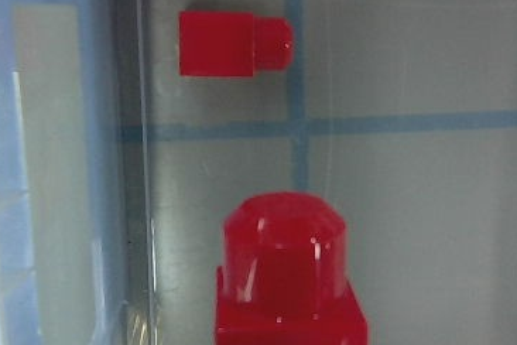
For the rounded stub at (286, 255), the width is 2.5 cm.
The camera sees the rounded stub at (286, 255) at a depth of 13.3 cm.
